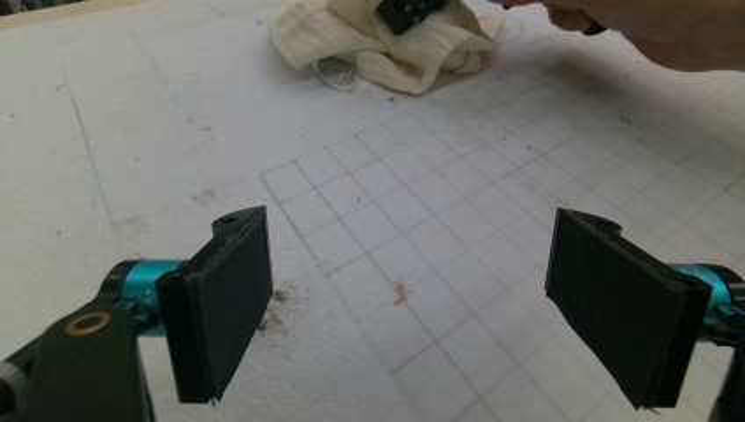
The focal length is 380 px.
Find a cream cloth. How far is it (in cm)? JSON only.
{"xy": [322, 29], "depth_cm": 24.0}
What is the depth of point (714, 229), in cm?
18.2
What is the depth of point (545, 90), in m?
0.256
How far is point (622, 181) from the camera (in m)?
0.201
